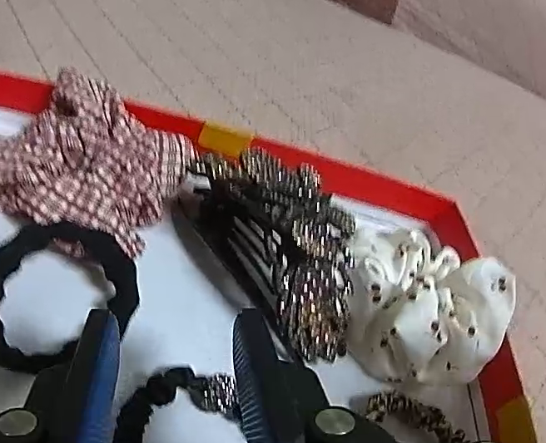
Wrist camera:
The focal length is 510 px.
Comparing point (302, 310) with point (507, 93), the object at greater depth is point (507, 93).
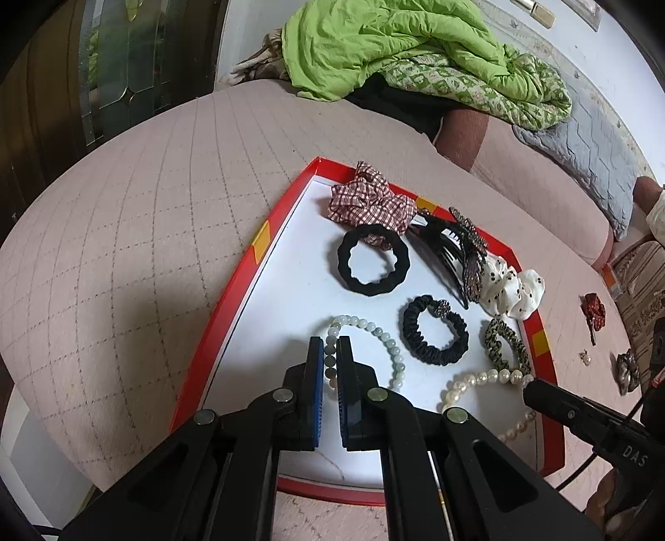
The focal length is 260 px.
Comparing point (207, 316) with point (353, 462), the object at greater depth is point (207, 316).
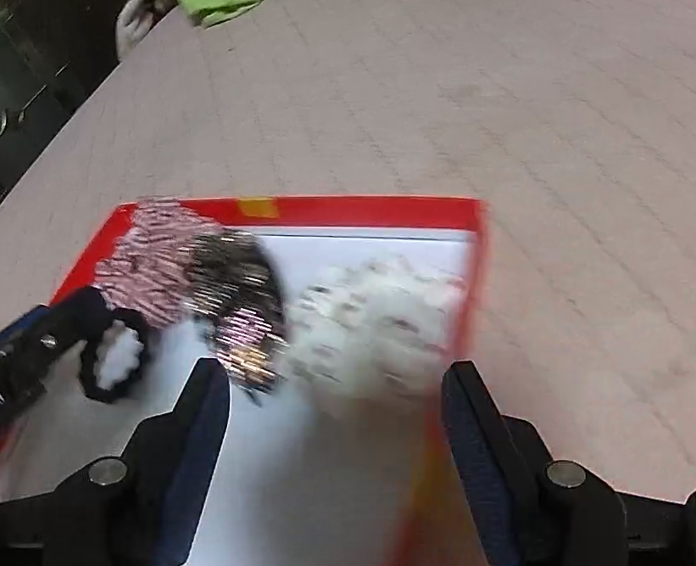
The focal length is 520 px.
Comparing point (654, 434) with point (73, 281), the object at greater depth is point (73, 281).
